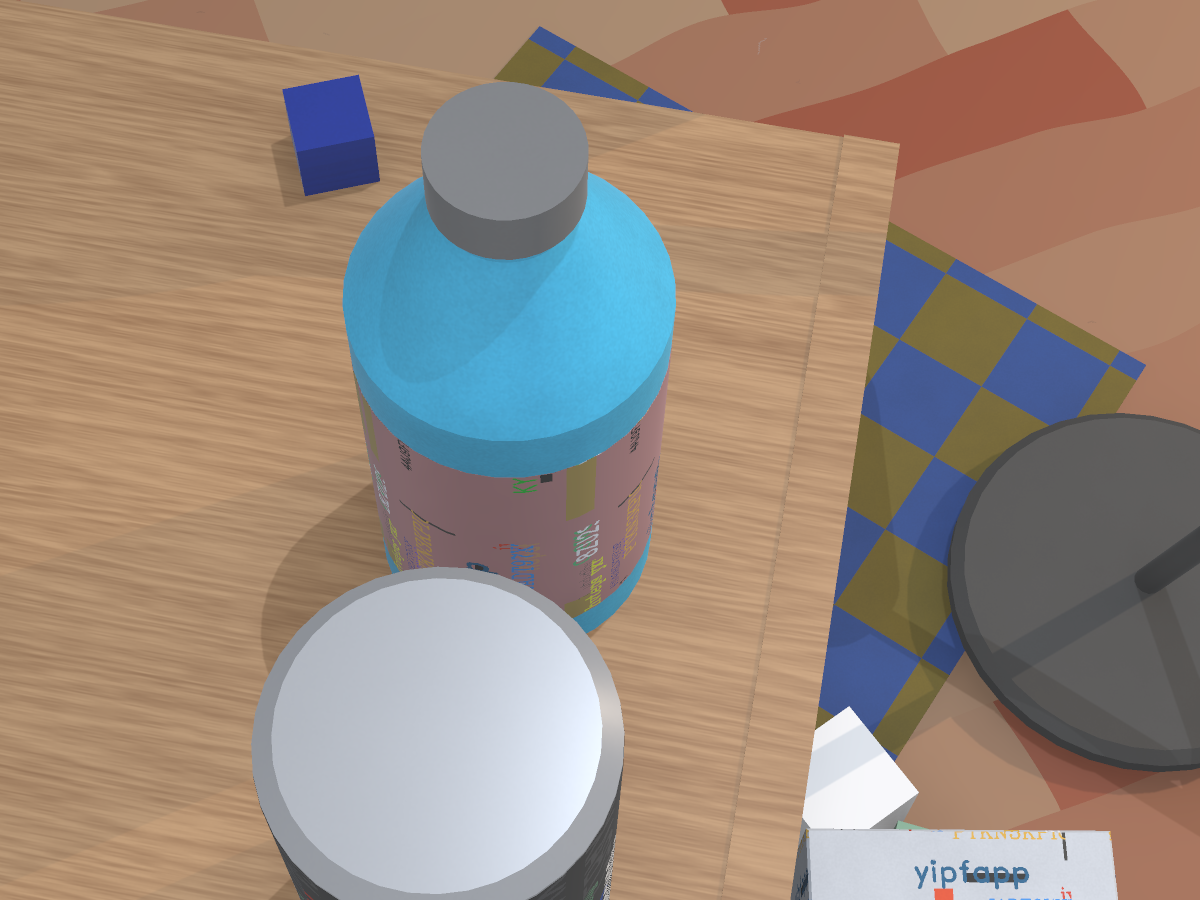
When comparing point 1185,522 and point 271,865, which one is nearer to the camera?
point 271,865

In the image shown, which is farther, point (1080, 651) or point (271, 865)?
point (1080, 651)

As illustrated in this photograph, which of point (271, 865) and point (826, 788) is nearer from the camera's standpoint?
point (271, 865)

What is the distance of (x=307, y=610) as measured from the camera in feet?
1.634

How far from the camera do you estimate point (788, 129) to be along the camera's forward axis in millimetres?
565

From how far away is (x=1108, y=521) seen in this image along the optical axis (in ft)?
2.836

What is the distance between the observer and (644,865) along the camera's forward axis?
0.471m

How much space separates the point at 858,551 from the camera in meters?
0.875

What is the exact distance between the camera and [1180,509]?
86.8cm

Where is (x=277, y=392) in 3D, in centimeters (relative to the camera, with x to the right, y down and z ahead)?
(-8.3, -1.5, 52.5)

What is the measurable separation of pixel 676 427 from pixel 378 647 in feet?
0.572

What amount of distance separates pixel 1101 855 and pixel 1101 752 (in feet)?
0.681

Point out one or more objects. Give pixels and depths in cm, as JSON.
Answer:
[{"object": "bottle", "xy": [513, 356], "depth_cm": 38.4}]

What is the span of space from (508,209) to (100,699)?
0.193 meters

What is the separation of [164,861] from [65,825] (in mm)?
25

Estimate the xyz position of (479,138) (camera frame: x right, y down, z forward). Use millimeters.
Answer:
(-22, -56, 365)

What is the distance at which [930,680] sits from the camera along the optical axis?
850 mm

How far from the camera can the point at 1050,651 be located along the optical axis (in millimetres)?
837
